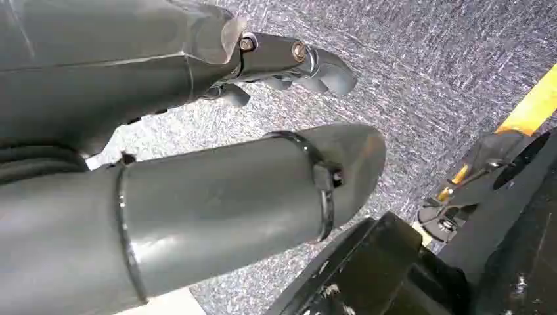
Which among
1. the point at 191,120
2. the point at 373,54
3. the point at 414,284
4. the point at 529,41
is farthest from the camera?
the point at 191,120

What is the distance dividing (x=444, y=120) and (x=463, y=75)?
80 millimetres

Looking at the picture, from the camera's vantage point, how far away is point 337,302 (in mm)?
78

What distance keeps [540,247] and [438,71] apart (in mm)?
485

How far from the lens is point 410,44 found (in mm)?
514

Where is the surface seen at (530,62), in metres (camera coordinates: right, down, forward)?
(0.378, -0.149, 0.426)

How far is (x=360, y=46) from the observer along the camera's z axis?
567mm

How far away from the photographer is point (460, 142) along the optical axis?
0.494 m

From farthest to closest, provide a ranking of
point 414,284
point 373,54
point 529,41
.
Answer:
point 373,54 → point 529,41 → point 414,284

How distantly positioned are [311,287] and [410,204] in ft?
1.769

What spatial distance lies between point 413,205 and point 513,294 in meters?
0.519

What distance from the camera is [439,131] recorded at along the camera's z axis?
20.08 inches

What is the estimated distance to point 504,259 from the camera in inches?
3.66

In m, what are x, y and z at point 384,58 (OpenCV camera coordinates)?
(0.196, -0.195, 0.544)

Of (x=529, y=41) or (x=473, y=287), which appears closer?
(x=473, y=287)

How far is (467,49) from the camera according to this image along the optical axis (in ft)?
1.529

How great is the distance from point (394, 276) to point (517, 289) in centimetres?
3.4

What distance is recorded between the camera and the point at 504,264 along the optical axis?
0.298 feet

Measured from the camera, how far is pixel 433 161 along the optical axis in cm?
52.3

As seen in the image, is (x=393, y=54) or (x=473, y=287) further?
(x=393, y=54)

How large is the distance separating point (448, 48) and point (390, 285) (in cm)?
52.4

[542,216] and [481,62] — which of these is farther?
[481,62]

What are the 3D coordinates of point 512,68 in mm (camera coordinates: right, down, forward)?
(361, -143, 439)
